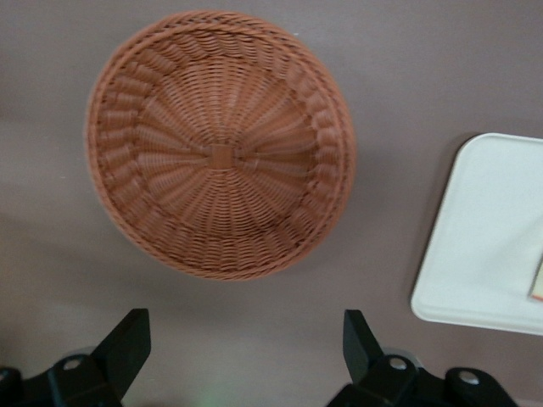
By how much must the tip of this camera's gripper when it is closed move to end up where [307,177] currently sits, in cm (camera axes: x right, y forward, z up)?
(5.3, 23.4, 8.9)

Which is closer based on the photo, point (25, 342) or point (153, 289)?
point (153, 289)

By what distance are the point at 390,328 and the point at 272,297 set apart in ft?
0.596

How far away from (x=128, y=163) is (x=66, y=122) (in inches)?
3.76

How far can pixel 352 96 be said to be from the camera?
1.225ft

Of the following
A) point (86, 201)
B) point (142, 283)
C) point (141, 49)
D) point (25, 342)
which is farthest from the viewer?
point (25, 342)

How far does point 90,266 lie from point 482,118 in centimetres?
54.7

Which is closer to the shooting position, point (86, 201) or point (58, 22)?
point (58, 22)

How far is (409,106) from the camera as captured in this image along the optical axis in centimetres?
37.5

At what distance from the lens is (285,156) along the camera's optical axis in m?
0.390

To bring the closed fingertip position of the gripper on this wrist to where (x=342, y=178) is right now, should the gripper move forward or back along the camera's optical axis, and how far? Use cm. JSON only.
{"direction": "forward", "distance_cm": 18.6}

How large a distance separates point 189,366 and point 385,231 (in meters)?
0.376

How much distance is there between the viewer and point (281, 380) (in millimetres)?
531

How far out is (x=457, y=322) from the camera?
46.9 centimetres

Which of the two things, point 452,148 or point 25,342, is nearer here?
point 452,148

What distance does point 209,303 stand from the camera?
0.485 metres

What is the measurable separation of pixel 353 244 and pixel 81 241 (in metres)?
0.376

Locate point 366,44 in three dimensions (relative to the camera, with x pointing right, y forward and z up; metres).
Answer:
(0.101, 0.355, 0.177)

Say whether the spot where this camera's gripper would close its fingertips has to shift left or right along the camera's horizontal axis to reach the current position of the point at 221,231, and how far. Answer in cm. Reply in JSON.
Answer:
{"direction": "left", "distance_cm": 5.6}

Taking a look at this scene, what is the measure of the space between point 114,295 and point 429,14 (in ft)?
1.774

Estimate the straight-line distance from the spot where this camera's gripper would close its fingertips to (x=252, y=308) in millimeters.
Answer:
335

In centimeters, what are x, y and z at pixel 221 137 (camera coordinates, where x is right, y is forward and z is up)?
(-6.1, 38.7, 8.3)

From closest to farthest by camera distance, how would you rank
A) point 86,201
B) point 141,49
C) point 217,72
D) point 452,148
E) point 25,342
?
point 141,49
point 217,72
point 452,148
point 86,201
point 25,342

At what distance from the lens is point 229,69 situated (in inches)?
14.21

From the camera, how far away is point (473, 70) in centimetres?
35.9

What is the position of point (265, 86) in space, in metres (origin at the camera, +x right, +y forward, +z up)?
(-0.009, 0.364, 0.135)

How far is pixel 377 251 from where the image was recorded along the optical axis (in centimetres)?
44.1
